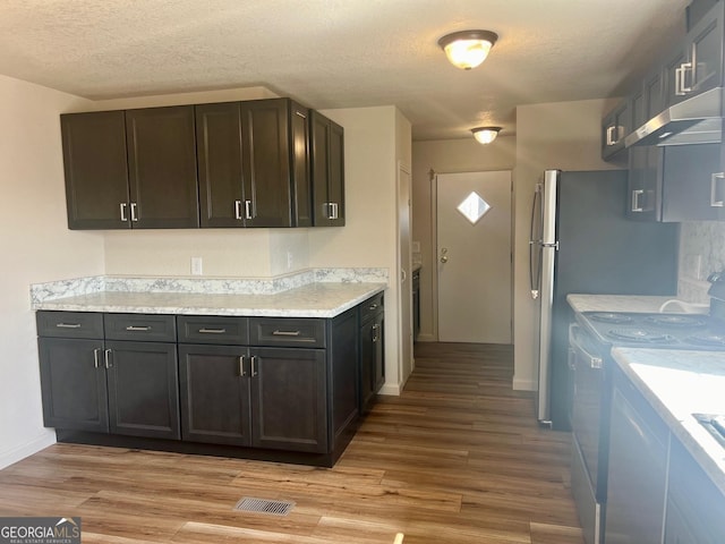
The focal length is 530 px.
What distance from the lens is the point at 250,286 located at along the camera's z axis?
3531 millimetres

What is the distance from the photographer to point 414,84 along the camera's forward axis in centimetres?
349

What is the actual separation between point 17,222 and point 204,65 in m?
1.49

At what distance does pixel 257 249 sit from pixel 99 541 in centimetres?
185

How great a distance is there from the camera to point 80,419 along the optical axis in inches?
131

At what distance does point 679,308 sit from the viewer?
276cm

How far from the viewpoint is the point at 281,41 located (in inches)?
104

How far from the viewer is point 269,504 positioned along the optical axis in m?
2.64

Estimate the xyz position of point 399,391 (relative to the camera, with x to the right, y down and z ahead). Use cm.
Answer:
(30, 98, 432)

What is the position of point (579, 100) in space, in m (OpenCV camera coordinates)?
(1.64, -1.30, 3.99)

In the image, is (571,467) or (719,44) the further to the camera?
(571,467)

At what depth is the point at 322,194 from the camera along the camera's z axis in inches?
148

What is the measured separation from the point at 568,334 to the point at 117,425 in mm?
2890

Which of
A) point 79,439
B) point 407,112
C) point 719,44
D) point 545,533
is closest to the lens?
point 719,44

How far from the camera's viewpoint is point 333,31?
99.1 inches

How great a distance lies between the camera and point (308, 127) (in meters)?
3.51

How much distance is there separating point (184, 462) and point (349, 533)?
1.24m

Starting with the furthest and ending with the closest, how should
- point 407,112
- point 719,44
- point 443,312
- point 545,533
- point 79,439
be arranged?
point 443,312
point 407,112
point 79,439
point 545,533
point 719,44

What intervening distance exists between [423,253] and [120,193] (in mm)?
3558

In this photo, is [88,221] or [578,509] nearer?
[578,509]

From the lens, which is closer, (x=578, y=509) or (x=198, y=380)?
(x=578, y=509)

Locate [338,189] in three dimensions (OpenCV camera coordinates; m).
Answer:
(-0.19, -0.64, 4.10)

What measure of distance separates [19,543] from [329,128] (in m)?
3.03
